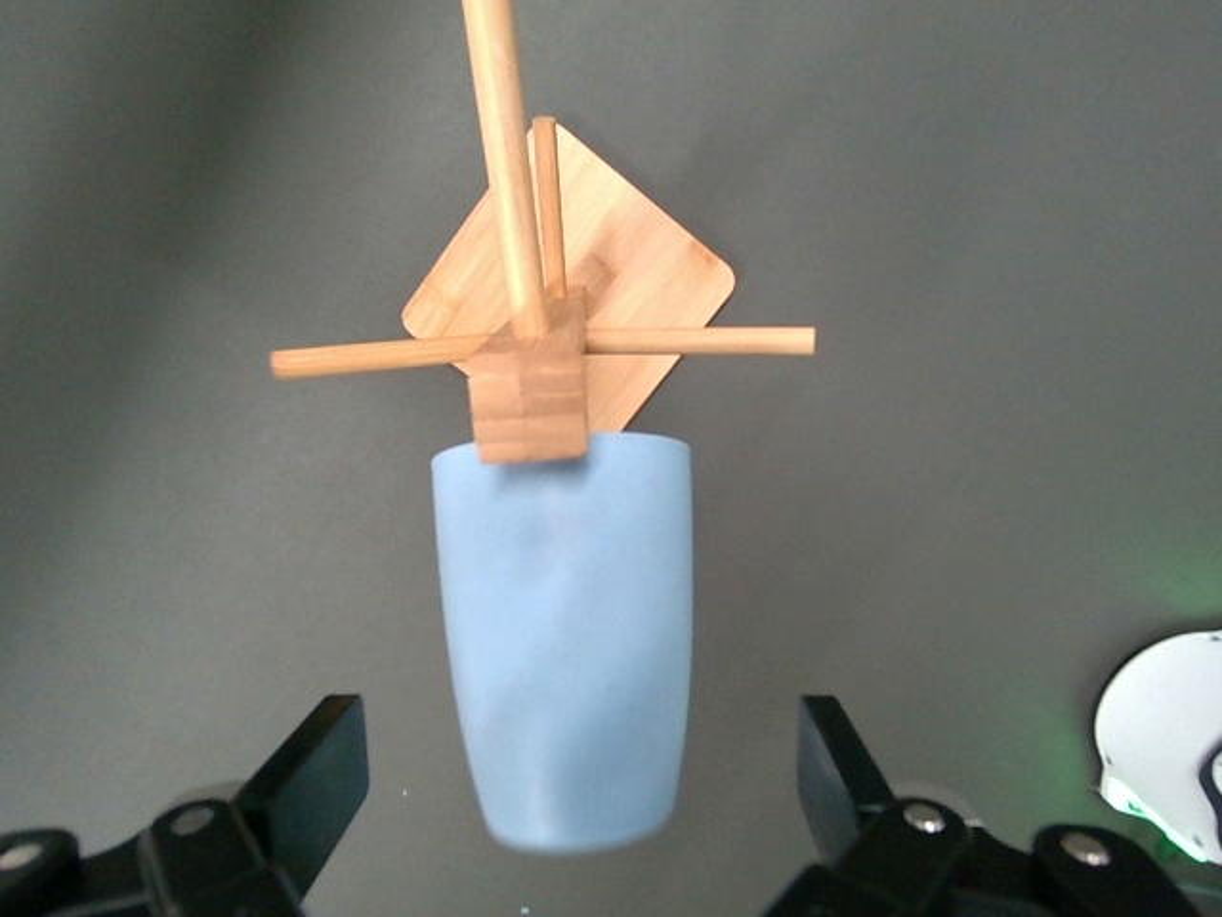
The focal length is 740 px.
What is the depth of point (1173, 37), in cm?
47.0
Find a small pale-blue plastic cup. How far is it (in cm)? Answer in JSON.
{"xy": [562, 554], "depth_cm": 18.7}
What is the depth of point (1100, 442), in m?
0.540
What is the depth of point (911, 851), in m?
0.098
